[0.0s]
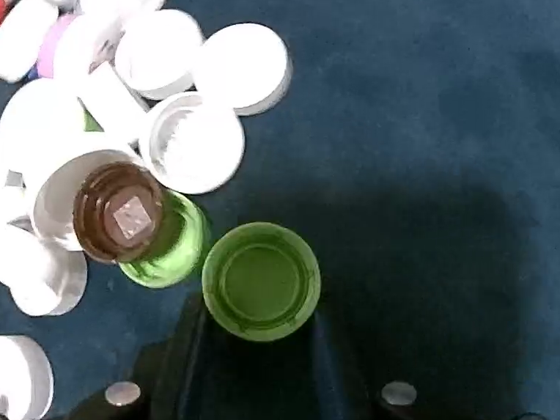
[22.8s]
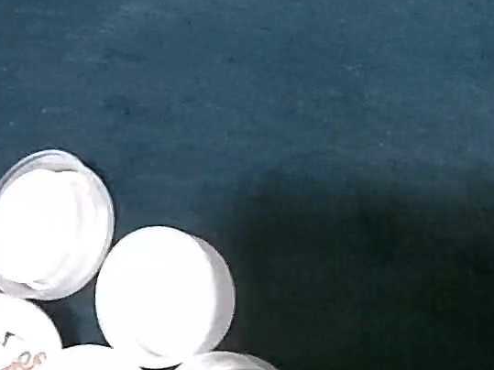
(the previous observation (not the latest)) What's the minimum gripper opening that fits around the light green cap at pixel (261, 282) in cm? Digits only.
3.0

